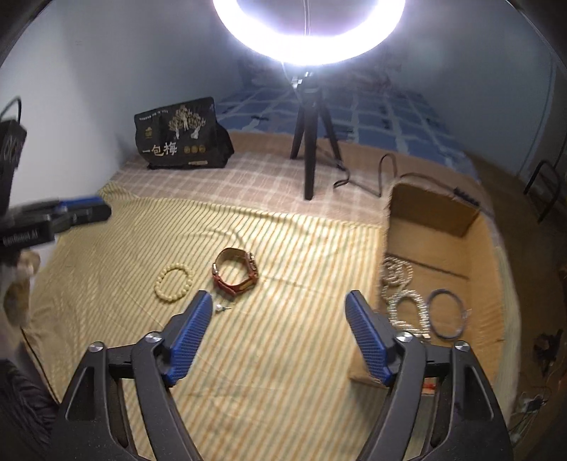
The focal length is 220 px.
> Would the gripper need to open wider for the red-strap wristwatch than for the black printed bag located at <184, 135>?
no
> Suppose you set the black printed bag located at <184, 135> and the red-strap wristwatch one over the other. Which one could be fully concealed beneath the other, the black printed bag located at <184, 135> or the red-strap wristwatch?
the red-strap wristwatch
